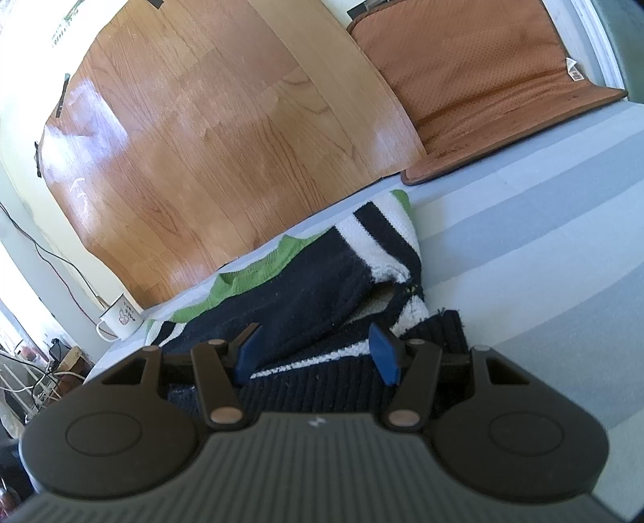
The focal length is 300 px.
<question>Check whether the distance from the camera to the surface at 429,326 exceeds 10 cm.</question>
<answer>yes</answer>
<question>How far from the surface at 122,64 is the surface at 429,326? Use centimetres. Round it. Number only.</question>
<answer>59</answer>
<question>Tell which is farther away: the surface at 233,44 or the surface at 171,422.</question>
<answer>surface at 233,44</answer>
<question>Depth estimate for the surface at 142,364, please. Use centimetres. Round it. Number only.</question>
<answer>8</answer>
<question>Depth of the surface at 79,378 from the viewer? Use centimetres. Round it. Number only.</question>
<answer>61</answer>
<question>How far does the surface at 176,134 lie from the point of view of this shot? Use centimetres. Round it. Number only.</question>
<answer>41</answer>
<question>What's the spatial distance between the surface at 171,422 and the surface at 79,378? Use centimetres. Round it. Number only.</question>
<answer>91</answer>
